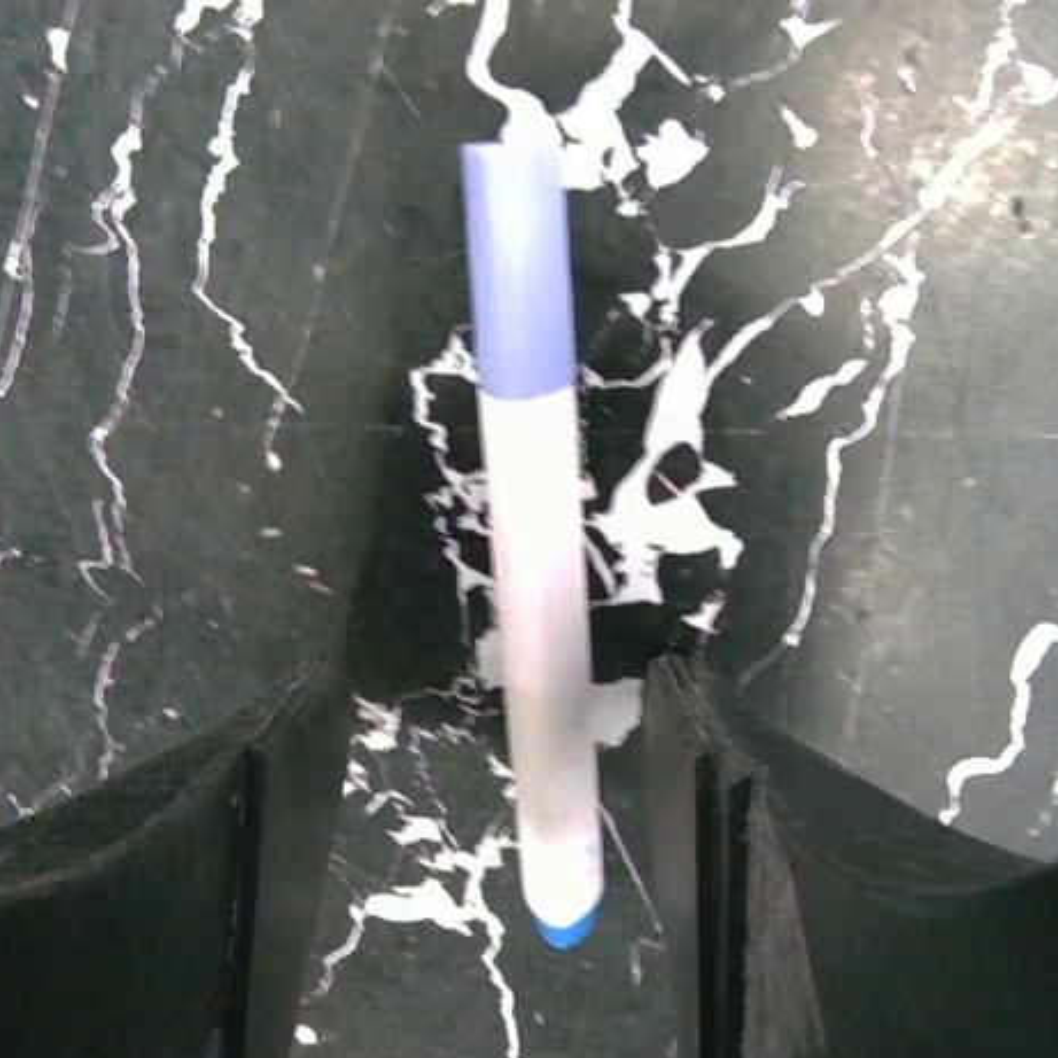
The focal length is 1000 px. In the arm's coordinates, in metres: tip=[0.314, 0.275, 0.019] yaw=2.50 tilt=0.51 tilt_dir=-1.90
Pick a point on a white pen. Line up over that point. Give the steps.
White pen: pixel (542, 664)
Where the gripper would land: (494, 675)
Error right in the image ≈ 0.008 m
Error up in the image ≈ 0.003 m
Image right, in the arm's axes = (cos(yaw), sin(yaw)) = (cos(2.50), sin(2.50)) = (-0.801, 0.598)
Image up, in the arm's axes = (-sin(yaw), cos(yaw)) = (-0.598, -0.801)
Move = error right * image right + error up * image up = 0.008 * (-0.801, 0.598) + 0.003 * (-0.598, -0.801) = (-0.008, 0.002) m
Target = tip + move = (0.314, 0.275) + (-0.008, 0.002) = (0.306, 0.277) m
Length of the move = sqrt((-0.008)^2 + 0.002^2) = 0.008 m
Already lined up (within 0.02 m)? 0.008 < 0.02, so yes
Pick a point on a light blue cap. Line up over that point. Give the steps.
Light blue cap: pixel (517, 253)
Where the gripper would land: (494, 675)
Error right in the image ≈ 0.005 m
Error up in the image ≈ 0.061 m
Image right, in the arm's axes = (cos(yaw), sin(yaw)) = (cos(2.50), sin(2.50)) = (-0.801, 0.598)
Image up, in the arm's axes = (-sin(yaw), cos(yaw)) = (-0.598, -0.801)
Move = error right * image right + error up * image up = 0.005 * (-0.801, 0.598) + 0.061 * (-0.598, -0.801) = (-0.040, -0.046) m
Target = tip + move = (0.314, 0.275) + (-0.040, -0.046) = (0.274, 0.229) m
Length of the move = sqrt((-0.040)^2 + (-0.046)^2) = 0.061 m
Already lined up (within 0.02 m)? 0.061 >= 0.02, so no
